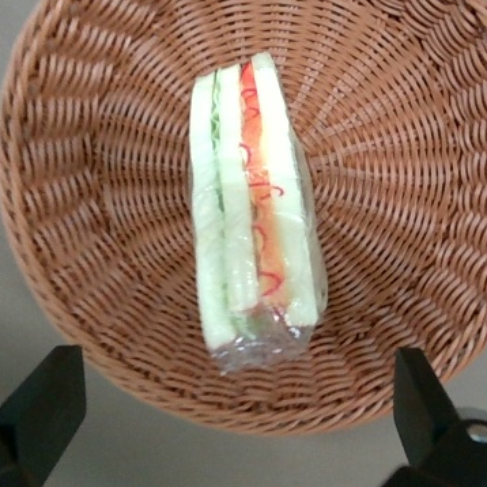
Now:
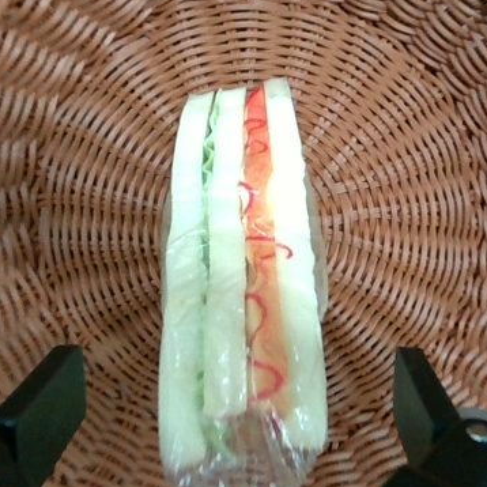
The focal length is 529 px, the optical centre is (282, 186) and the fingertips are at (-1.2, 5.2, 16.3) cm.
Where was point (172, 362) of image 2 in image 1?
[204, 280]
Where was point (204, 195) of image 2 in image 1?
[215, 157]
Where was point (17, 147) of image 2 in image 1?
[75, 141]
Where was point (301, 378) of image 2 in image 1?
[293, 279]
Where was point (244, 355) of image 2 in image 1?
[249, 268]
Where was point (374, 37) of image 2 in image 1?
out of view
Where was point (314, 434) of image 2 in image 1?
[308, 315]
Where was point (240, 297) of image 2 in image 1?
[245, 229]
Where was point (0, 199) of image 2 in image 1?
[71, 183]
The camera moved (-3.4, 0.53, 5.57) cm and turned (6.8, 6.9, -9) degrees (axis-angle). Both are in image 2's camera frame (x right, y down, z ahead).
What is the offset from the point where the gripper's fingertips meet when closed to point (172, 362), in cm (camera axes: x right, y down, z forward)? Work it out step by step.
In image 1: (204, 280)
Lens distortion: small
With the camera's turn undone = (204, 280) rotated by (-6.8, -6.9, 9) degrees = (115, 330)
Disparity in x = 115 - 172 = -57 px
Pixels from centre = 115 - 282 = -167 px
Depth = (focal length * move right - pixels from centre * move ahead) / disparity = (529 * (-3.4) - (-167) * 5.57) / (-57) = (-1798.6 - (-930.19)) / (-57) = -868.41 / (-57) = 15.2 cm
Right of the camera = (x - centre x) * depth / focal length = (172 - 282) * 15.2 / 529 = -3.2 cm
Down from the camera = (y - centre y) * depth / focal length = (362 - 186) * 15.2 / 529 = 5.1 cm
From the fingertips = (right, down, depth) - fingertips = (-3.2, 5.1, 15.2) - (-1.2, 5.2, 16.3) = (-2.0, -0.1, -1.1) cm
Between the fingers? yes
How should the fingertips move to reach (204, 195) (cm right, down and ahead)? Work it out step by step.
In image 1: (215, 157)
Lens distortion: small
With the camera's turn undone = (215, 157) rotated by (-6.8, -6.9, 9) degrees = (150, 204)
Disparity in x = 150 - 204 = -54 px
Pixels from centre = 150 - 282 = -132 px
Depth = (focal length * move right - pixels from centre * move ahead) / disparity = (529 * (-3.4) - (-132) * 5.57) / (-54) = (-1798.6 - (-735.24)) / (-54) = -1063.36 / (-54) = 19.7 cm
Right of the camera = (x - centre x) * depth / focal length = (204 - 282) * 19.7 / 529 = -2.9 cm
Down from the camera = (y - centre y) * depth / focal length = (195 - 186) * 19.7 / 529 = 0.3 cm
From the fingertips = (right, down, depth) - fingertips = (-2.9, 0.3, 19.7) - (-1.2, 5.2, 16.3) = (-1.7, -4.9, 3.4) cm
Between the fingers? no
